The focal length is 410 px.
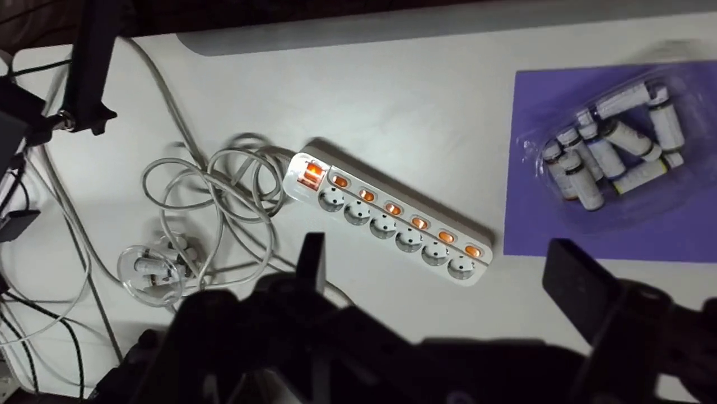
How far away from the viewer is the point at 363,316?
0.095 meters

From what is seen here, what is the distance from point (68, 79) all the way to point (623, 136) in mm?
580

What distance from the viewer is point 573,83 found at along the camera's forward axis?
1.647ft

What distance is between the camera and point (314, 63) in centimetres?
56.1

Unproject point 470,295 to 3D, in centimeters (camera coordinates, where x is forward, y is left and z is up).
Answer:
(64.9, -17.3, -14.4)

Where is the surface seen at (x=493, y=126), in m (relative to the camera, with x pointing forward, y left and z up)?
(0.542, -0.174, 0.102)

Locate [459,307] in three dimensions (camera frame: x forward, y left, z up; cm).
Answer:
(66.1, -15.8, -16.7)

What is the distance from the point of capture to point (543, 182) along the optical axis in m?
0.553

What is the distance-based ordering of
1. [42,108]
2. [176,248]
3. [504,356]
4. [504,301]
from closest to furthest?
[504,356]
[42,108]
[504,301]
[176,248]

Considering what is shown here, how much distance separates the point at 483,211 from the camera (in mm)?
588

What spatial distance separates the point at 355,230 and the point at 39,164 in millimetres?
585

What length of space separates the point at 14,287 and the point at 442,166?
0.929 m

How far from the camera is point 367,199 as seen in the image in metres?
0.579

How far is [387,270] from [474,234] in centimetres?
15.6

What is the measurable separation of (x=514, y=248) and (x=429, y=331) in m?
0.207

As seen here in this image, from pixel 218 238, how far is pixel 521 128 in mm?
487

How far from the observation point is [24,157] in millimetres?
726

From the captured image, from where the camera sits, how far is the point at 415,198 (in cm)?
60.0

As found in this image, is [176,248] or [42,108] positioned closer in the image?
[42,108]

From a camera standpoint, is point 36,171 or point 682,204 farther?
point 36,171

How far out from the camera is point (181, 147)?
0.655 m

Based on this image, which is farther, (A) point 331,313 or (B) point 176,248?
(B) point 176,248

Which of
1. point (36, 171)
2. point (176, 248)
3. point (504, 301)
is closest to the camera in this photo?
point (504, 301)
